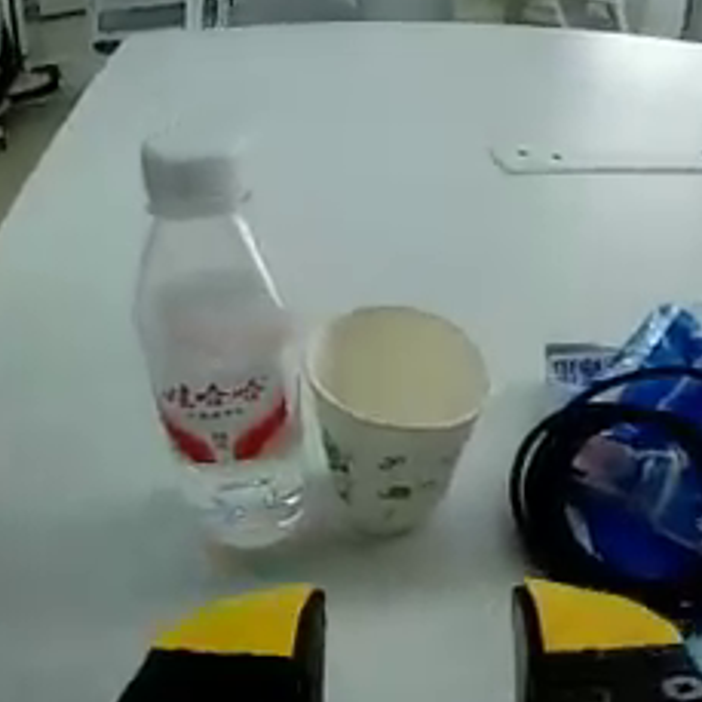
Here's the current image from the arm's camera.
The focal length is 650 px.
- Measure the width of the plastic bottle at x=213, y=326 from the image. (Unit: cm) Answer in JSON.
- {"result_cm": 4.9}
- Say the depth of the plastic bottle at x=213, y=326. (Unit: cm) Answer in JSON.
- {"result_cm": 19.0}
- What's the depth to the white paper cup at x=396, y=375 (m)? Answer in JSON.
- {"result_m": 0.273}
